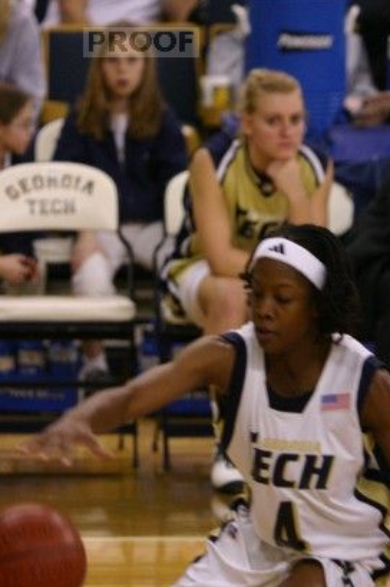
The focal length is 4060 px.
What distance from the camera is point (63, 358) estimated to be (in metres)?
16.4

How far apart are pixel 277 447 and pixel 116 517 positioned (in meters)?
5.25

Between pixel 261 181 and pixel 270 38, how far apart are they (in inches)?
100

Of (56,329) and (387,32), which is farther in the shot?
(387,32)

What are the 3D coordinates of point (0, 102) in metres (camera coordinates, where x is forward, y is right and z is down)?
(16.23, -0.78, -0.76)

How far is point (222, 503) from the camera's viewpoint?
13.9 m

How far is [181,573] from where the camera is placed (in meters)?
12.1

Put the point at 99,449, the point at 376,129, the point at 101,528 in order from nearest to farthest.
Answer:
1. the point at 99,449
2. the point at 101,528
3. the point at 376,129

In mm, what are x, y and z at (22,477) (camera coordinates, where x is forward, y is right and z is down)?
(14641, -623, 662)

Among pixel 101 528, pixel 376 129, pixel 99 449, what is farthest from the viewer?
pixel 376 129

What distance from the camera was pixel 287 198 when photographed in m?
14.5

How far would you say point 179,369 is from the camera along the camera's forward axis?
809 cm

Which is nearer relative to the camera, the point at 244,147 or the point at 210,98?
the point at 244,147

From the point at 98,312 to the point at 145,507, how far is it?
1.28 meters

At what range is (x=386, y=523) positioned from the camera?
8.36 metres

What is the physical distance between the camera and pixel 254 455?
27.3 feet

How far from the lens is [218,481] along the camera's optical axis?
558 inches

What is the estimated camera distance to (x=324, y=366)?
8297 mm

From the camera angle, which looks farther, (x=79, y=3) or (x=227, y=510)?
(x=79, y=3)

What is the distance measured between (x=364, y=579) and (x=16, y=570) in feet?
2.42

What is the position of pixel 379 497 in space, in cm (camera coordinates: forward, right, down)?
(832, 38, 42)

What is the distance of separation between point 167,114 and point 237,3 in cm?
270

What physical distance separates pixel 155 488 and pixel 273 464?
610 cm
